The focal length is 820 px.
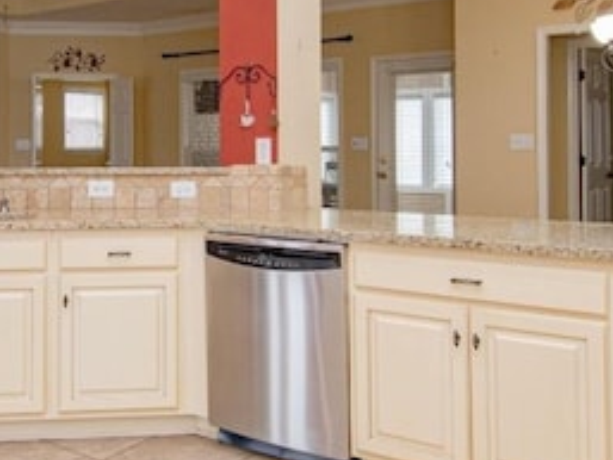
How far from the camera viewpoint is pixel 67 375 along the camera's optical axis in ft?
10.2

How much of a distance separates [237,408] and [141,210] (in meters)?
0.94

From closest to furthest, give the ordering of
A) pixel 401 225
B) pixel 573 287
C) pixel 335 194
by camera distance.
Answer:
pixel 573 287
pixel 401 225
pixel 335 194

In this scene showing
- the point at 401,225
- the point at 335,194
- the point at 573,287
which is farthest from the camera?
the point at 335,194

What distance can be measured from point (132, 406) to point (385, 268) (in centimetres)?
114

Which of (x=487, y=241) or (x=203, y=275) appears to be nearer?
(x=487, y=241)

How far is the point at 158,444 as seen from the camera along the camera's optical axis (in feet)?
10.5

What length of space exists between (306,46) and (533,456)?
6.59 ft

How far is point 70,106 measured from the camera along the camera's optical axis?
28.5 ft

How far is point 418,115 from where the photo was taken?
7671mm

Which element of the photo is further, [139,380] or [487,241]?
[139,380]

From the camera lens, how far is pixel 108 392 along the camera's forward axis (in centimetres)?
316

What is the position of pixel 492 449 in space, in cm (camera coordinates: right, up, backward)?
(54, -64, -270)

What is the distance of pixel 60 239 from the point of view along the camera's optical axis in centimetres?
305

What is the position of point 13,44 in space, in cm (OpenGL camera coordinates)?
(-317, 201, -837)

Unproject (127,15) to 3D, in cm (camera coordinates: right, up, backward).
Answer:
(-184, 222, -815)

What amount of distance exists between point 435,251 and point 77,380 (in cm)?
143

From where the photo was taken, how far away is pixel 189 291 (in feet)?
10.5

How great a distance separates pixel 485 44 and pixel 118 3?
329 cm

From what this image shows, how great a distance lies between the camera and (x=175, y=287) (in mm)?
3190

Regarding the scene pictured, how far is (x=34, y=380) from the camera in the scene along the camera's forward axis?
307 centimetres

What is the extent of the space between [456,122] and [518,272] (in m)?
4.05
